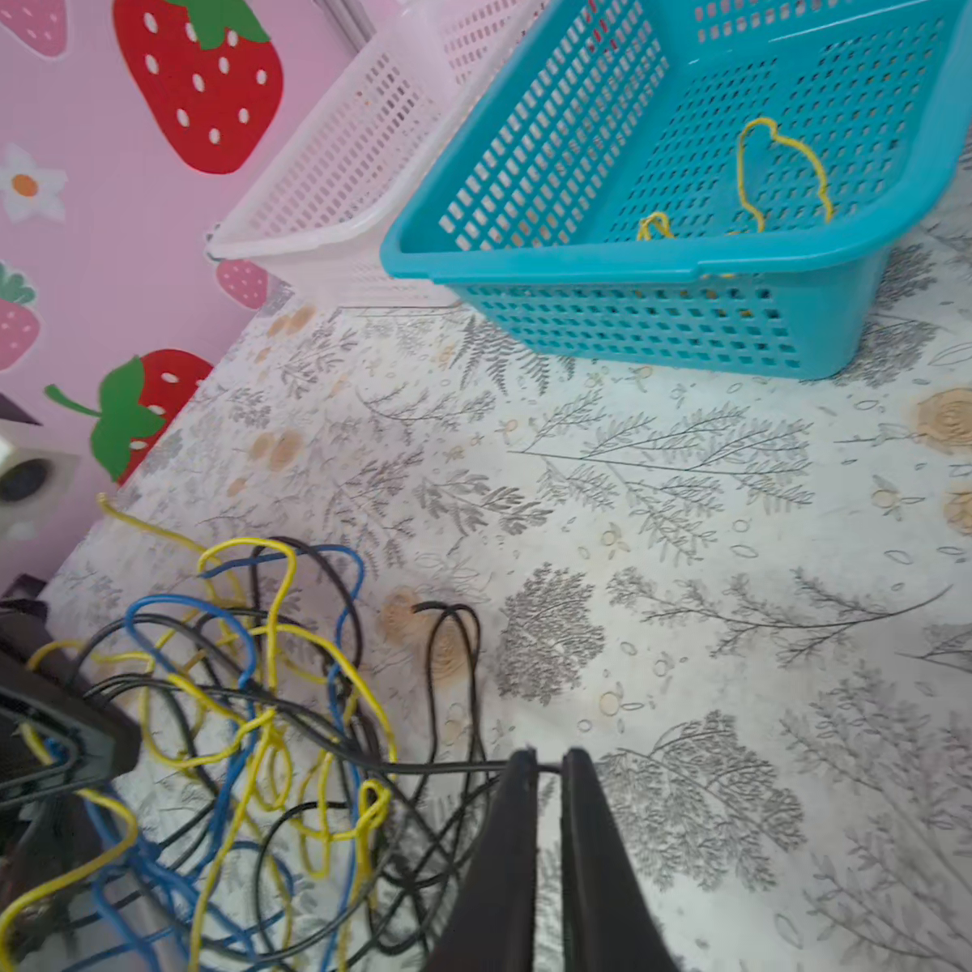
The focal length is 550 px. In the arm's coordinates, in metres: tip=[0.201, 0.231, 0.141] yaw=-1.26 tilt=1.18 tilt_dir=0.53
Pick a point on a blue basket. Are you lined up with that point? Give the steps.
Blue basket: pixel (597, 136)
Spot straight below the gripper: (716, 849)
Error right in the image ~ 0.003 m
Error up in the image ~ 0.399 m
Image right, in the arm's axes = (cos(yaw), sin(yaw)) = (cos(-1.26), sin(-1.26)) = (0.306, -0.952)
Image up, in the arm's axes = (-sin(yaw), cos(yaw)) = (0.952, 0.306)
Move = error right * image right + error up * image up = 0.003 * (0.306, -0.952) + 0.399 * (0.952, 0.306) = (0.381, 0.119) m
Goal = tip + move = (0.201, 0.231) + (0.381, 0.119) = (0.582, 0.350) m
Length of the move = sqrt(0.381**2 + 0.119**2) = 0.399 m
Lined up (within 0.02 m)? 0.399 >= 0.02, so no
